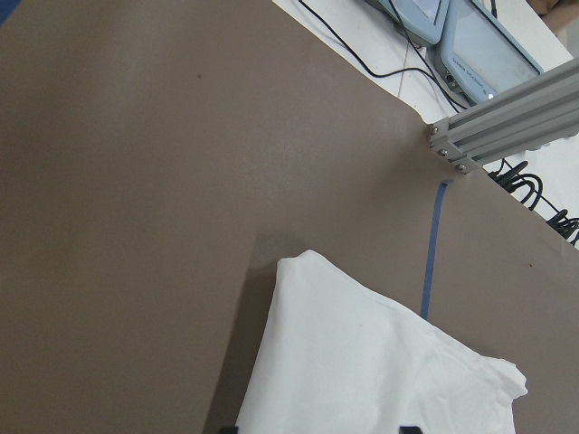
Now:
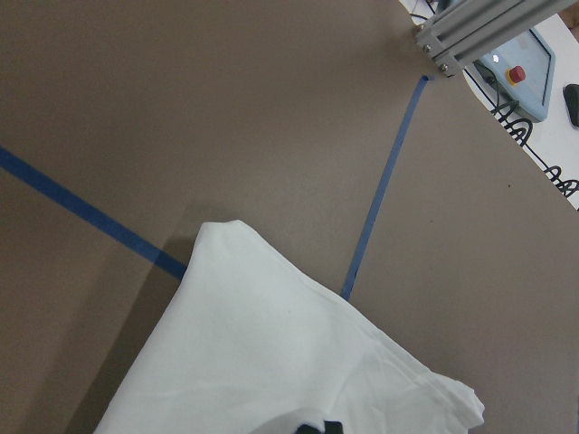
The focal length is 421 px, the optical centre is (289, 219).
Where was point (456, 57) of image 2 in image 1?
[474, 158]
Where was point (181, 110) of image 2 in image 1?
[219, 350]
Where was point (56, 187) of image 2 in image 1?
out of view
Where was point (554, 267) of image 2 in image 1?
out of view
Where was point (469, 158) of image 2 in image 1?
[494, 254]
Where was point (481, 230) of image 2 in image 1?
[515, 330]
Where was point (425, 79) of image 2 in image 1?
[444, 185]
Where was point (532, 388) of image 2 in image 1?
out of view
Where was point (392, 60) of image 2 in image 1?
[410, 176]
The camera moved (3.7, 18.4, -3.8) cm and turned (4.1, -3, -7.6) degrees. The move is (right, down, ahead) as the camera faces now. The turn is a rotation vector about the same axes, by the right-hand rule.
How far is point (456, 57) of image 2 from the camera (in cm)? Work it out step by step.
Same point in image 1: (474, 158)
Lens distortion: small
With the camera's turn undone = (474, 158) rotated by (-4.1, 3, 7.6) degrees = (504, 214)
Parallax in y = 214 - 57 = 157 px
Pixels from centre = 214 - 219 = -5 px
Depth = (focal length * move down - pixels from centre * move ahead) / parallax = (421 * 18.4 - (-5) * (-3.8)) / 157 = (7746.4 - 19) / 157 = 7727.4 / 157 = 49.2 cm
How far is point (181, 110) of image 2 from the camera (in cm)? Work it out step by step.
Same point in image 1: (219, 350)
Lens distortion: small
With the camera's turn undone = (219, 350) rotated by (-4.1, 3, 7.6) degrees = (221, 373)
Parallax in y = 373 - 110 = 263 px
Pixels from centre = 373 - 219 = 154 px
Depth = (focal length * move down - pixels from centre * move ahead) / parallax = (421 * 18.4 - 154 * (-3.8)) / 263 = (7746.4 - (-585.2)) / 263 = 8331.6 / 263 = 31.7 cm
